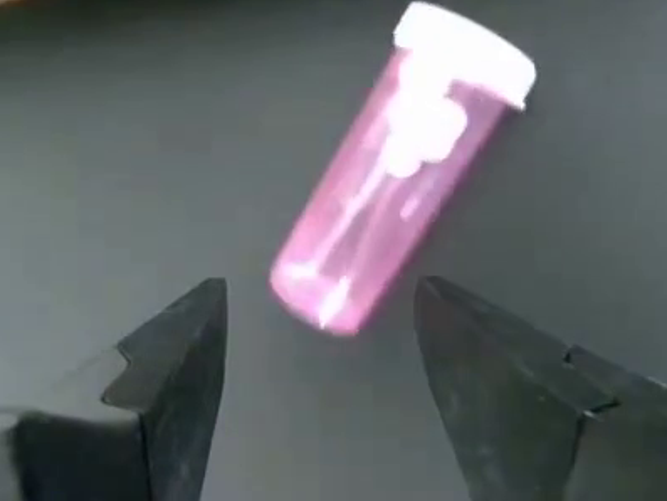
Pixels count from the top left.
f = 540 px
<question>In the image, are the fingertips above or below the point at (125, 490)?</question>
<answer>above</answer>
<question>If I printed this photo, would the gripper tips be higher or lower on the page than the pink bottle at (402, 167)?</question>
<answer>lower</answer>
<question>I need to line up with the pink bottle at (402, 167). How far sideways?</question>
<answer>17 millimeters right</answer>
